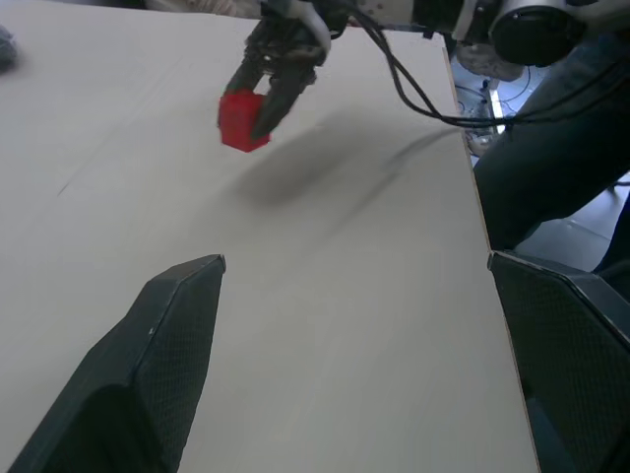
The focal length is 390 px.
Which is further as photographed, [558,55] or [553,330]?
[558,55]

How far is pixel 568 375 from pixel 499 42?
33.0 centimetres

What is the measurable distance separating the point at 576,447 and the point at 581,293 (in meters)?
0.027

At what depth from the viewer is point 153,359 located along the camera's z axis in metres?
0.061

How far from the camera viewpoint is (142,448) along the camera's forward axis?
60 millimetres

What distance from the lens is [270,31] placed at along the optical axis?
30.2cm

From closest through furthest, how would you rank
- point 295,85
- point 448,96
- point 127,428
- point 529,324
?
point 127,428 → point 529,324 → point 295,85 → point 448,96

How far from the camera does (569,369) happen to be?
2.76 inches

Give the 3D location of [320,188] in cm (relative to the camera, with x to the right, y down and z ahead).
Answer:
(0.5, -4.6, 36.2)

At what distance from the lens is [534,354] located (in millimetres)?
81

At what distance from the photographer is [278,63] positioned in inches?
12.12

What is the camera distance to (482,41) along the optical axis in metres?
0.343

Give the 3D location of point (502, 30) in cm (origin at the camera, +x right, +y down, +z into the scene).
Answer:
(15.2, -16.9, 31.1)

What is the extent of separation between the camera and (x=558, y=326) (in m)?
0.073

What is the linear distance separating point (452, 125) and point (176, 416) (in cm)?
44.3

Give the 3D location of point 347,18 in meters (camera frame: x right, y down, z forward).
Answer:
(0.029, -0.193, 0.338)

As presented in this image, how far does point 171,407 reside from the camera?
6.7cm

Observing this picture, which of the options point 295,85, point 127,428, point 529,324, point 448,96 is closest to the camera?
point 127,428

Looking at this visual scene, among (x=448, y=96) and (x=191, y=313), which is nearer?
(x=191, y=313)

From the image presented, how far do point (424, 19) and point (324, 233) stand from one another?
0.698 ft

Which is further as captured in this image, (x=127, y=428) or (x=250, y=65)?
(x=250, y=65)

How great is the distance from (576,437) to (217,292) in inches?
3.12
